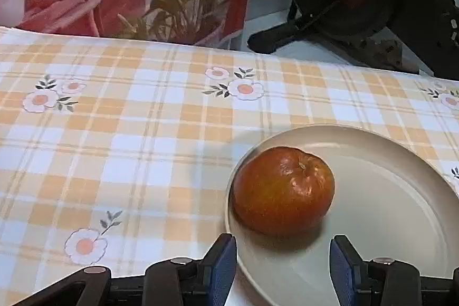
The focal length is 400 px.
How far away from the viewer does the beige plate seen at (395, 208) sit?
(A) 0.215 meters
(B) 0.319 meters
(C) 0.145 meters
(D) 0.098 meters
B
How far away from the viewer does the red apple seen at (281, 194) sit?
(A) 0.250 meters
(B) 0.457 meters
A
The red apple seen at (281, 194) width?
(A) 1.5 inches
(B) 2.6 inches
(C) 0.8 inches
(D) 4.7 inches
B
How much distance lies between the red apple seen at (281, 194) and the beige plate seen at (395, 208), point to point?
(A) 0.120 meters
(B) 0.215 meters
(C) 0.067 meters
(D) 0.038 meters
A
